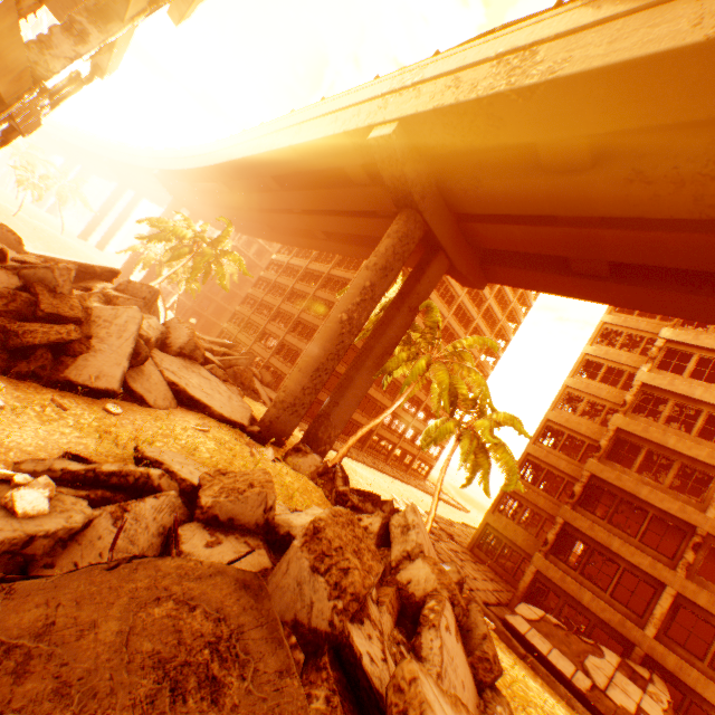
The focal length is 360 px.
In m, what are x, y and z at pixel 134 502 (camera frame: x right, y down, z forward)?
(-3.39, 2.20, 5.43)

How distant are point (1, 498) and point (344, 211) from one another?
86.9 ft

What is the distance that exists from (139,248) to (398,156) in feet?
126

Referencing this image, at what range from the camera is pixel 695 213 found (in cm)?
1148

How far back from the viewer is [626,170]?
38.4 feet

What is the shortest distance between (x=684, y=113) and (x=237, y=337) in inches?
1769

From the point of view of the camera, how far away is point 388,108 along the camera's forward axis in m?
16.0

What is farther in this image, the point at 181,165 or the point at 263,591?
the point at 181,165

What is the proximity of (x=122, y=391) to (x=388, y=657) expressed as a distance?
421 inches

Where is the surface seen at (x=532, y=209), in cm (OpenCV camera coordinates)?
(752, -636, 1537)

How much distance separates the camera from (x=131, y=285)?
16.5 metres

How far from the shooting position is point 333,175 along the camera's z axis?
24766 mm

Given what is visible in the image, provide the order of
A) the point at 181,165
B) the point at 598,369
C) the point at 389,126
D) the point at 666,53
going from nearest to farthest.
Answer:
the point at 666,53 < the point at 389,126 < the point at 598,369 < the point at 181,165

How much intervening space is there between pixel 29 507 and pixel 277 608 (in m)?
3.27

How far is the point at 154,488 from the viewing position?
6527 mm

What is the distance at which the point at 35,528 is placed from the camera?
4.14 meters

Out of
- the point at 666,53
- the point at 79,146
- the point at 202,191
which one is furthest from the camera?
the point at 79,146

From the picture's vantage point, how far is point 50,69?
24.1 feet

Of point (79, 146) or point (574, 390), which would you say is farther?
point (79, 146)

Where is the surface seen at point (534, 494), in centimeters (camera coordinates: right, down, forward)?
(1259, 973, 2542)

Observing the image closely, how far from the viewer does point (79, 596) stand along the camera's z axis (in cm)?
259

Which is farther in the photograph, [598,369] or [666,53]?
[598,369]

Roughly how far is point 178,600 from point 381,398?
35.8m
